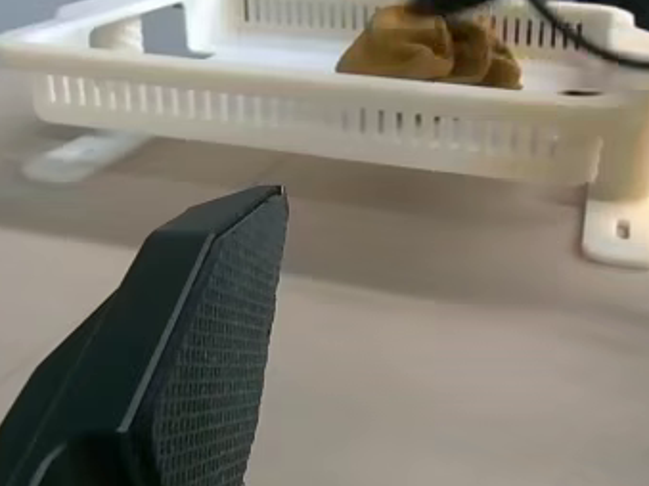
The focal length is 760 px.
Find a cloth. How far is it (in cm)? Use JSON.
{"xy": [402, 44], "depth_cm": 42.2}
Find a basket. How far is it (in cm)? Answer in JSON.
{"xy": [263, 85], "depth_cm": 37.4}
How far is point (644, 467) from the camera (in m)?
0.253
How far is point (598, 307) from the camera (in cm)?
35.5
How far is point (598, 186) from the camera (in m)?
0.447
